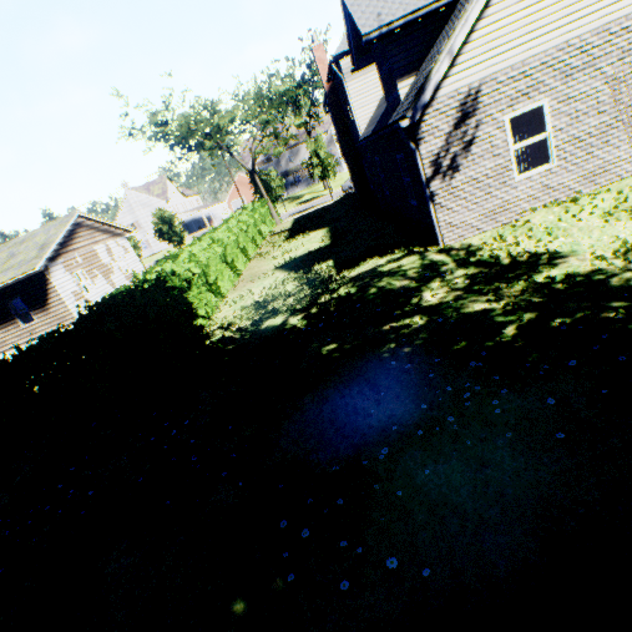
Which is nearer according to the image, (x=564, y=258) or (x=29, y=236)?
(x=564, y=258)

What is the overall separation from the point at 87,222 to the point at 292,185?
1989 inches

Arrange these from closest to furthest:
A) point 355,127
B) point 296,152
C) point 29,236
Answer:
point 355,127, point 29,236, point 296,152

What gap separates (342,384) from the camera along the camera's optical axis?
6.73 meters

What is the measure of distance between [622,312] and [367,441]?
3971 millimetres

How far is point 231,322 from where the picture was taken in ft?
42.2

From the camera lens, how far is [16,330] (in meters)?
22.4

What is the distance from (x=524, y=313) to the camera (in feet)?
21.7

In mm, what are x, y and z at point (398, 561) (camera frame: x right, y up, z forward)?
(750, -2239, 3481)

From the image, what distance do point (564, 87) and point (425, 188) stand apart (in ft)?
12.3

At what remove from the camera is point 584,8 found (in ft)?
30.8

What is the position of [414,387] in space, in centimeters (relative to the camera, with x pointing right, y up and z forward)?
(147, -107, 587)

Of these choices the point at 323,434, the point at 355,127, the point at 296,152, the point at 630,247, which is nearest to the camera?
the point at 323,434

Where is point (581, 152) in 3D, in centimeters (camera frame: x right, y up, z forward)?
(668, 406, 1036)

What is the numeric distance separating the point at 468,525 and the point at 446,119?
9.52 meters

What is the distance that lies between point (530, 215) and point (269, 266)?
12.3 metres

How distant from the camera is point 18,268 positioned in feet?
68.3

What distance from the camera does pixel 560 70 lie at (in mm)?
9768

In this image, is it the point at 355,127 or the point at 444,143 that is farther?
the point at 355,127

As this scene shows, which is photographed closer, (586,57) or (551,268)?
(551,268)

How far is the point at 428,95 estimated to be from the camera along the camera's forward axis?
956 cm

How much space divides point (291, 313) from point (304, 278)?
408 centimetres

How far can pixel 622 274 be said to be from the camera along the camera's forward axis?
6539 millimetres
